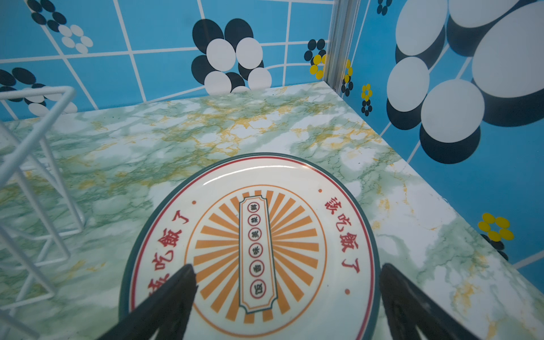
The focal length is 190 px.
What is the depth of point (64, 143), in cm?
27.0
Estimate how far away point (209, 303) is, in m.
0.13
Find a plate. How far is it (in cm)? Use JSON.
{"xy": [267, 224], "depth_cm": 16.8}
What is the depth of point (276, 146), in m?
0.28
